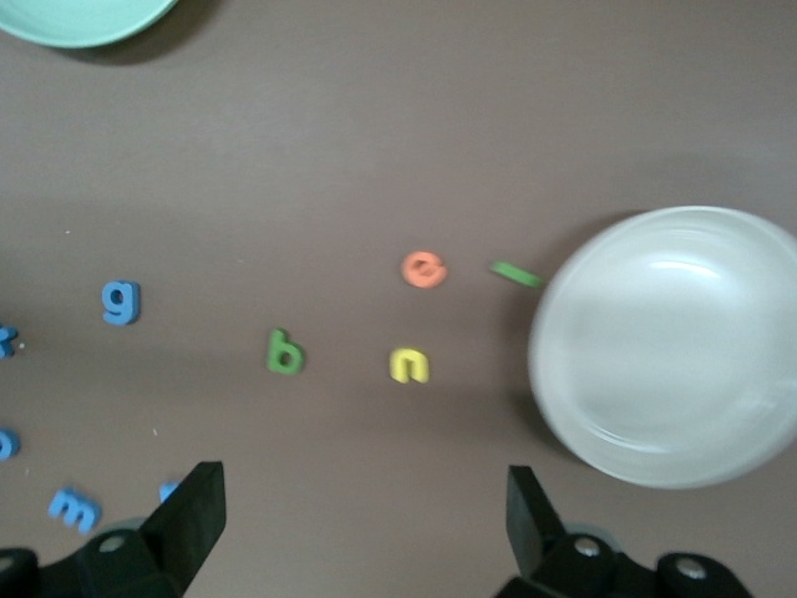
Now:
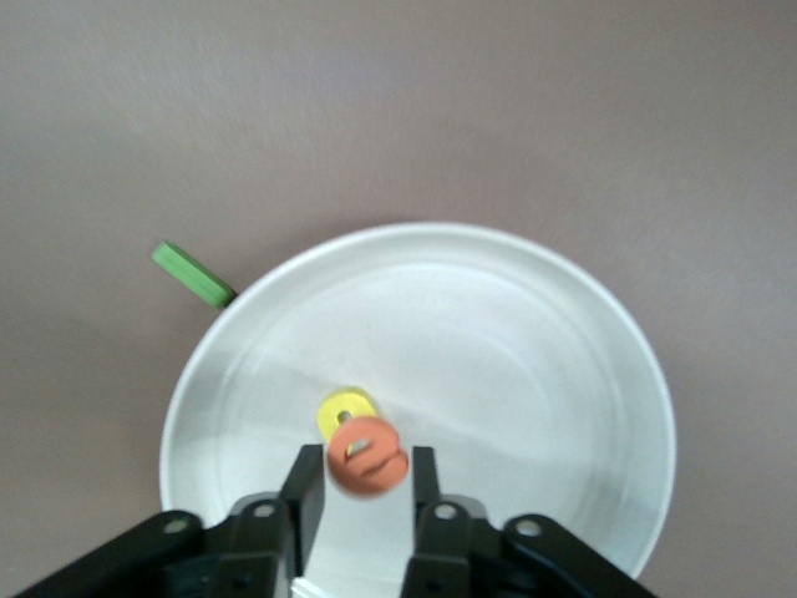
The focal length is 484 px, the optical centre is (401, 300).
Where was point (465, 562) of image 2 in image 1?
on the gripper
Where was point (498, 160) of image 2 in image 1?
[670, 163]
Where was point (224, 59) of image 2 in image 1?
[507, 155]
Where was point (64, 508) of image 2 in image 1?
[465, 421]
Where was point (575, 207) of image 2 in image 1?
[723, 176]
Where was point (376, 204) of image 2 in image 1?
[605, 208]
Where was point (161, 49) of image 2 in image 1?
[473, 160]
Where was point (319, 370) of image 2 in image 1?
[596, 307]
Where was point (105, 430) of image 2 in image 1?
[480, 372]
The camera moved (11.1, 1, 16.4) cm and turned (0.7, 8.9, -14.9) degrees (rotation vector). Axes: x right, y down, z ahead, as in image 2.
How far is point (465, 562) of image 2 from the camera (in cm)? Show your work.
In image 1: it moves with the camera, so can't triangulate
Depth by eye ≈ 9.4 cm
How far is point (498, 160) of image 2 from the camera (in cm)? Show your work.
In image 1: (670, 163)
Lens distortion: small
Without the rotation = (670, 163) rotated by (-0.7, -8.9, 14.9) degrees = (602, 238)
Shift in x = 602 - 498 = 104 px
Pixels from centre = 602 - 401 = 201 px
Depth = (focal length · move right - pixels from centre · move ahead) / shift = (484 · 11.1 - 201 · 16.4) / 104 = (5372.4 - 3296.4) / 104 = 2076 / 104 = 20.0 cm
